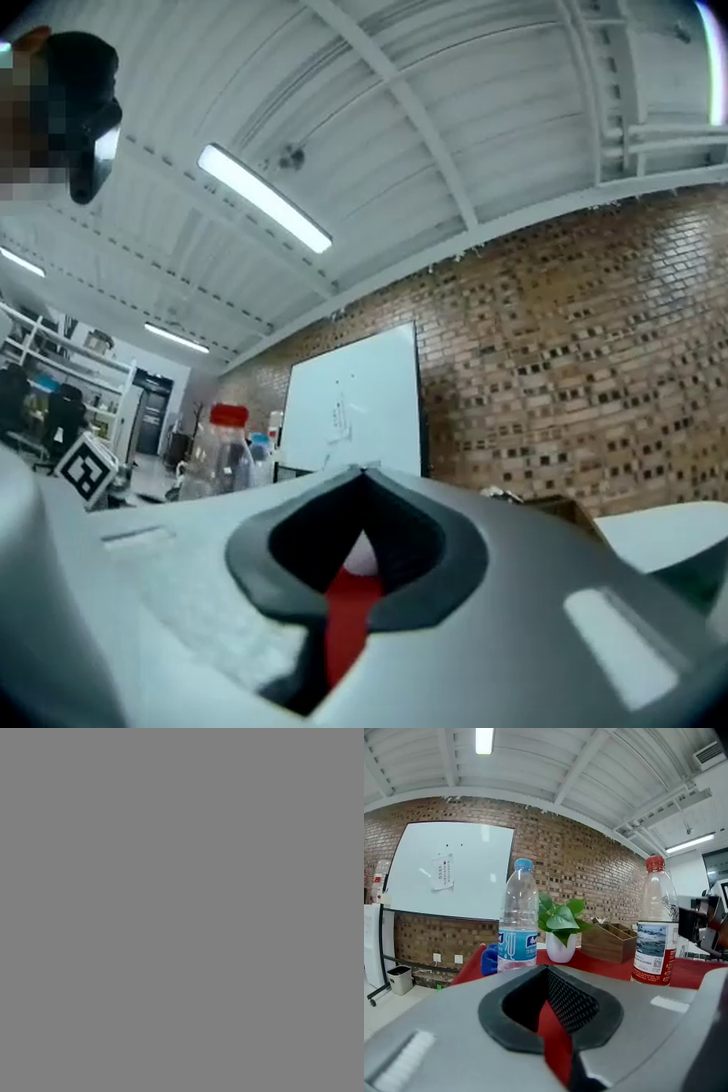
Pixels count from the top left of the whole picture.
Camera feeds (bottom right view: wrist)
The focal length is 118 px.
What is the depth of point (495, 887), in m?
0.943
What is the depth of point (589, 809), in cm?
178.7
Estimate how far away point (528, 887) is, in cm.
19.0
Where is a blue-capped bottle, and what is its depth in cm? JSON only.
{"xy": [519, 917], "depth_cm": 17.5}
